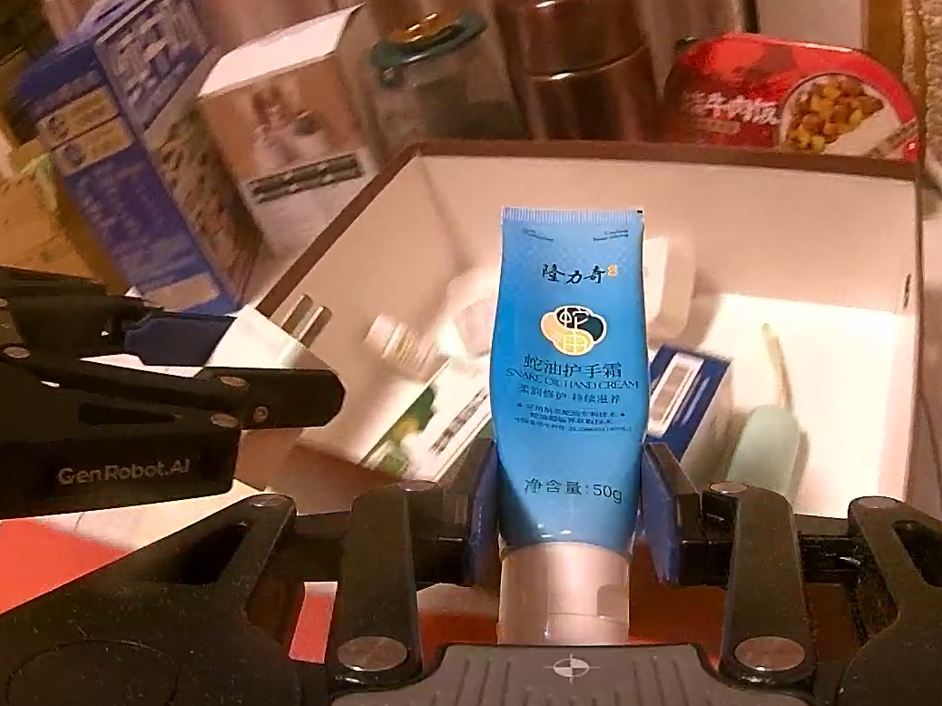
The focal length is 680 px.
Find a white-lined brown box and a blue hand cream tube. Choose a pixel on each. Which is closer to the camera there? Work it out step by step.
White-lined brown box: pixel (844, 250), depth ≈ 38.6 cm
Blue hand cream tube: pixel (570, 358), depth ≈ 15.5 cm
Compare the depths: 15.5 < 38.6
Closer: blue hand cream tube
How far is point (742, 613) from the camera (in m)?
0.065
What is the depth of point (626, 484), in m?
0.134
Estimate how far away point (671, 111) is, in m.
0.523
